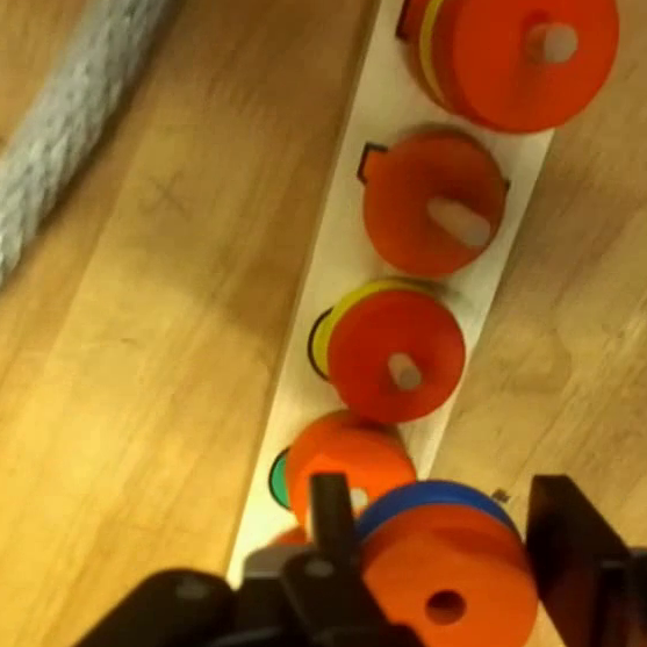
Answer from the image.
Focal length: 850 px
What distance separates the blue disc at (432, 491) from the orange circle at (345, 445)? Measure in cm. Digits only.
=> 6.8
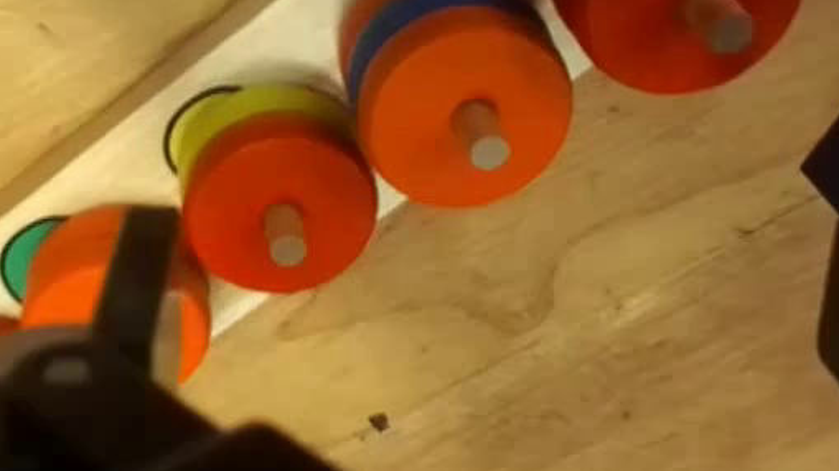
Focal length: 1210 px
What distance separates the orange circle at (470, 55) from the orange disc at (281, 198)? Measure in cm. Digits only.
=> 4.6
